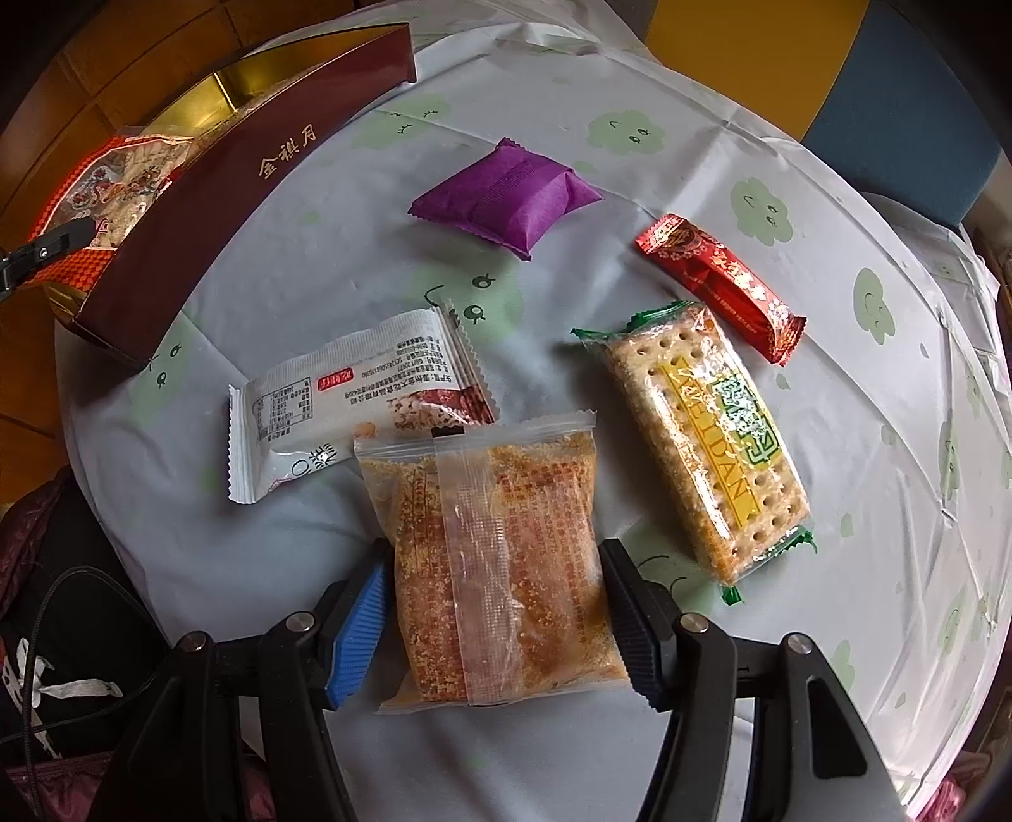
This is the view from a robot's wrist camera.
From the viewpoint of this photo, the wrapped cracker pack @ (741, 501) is 10.4 centimeters away.
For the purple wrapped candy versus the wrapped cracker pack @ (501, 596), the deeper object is the purple wrapped candy.
